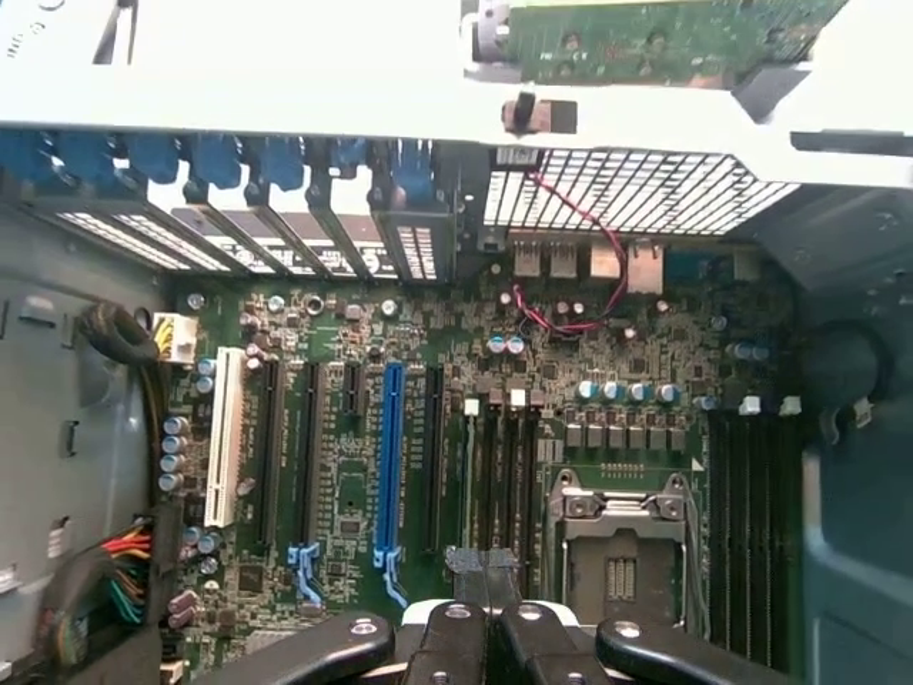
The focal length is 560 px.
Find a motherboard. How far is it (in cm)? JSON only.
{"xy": [373, 428], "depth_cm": 28.5}
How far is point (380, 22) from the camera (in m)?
0.32
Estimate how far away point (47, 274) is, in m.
0.21
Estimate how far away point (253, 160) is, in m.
0.18
